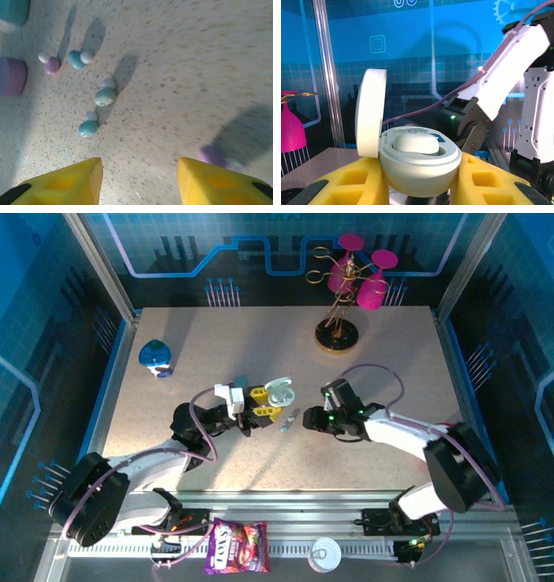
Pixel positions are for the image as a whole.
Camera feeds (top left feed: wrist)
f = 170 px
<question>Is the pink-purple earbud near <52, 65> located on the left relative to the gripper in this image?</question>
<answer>Yes.</answer>
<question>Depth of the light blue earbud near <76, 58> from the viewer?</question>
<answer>16.7 cm or so.</answer>
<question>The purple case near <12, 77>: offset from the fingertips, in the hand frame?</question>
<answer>It's 17.0 cm left, 0.7 cm up and 14.6 cm forward.</answer>
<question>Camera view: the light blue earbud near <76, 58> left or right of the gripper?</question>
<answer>Left for the light blue earbud near <76, 58>.</answer>
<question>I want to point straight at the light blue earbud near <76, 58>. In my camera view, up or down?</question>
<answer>Should be up.</answer>
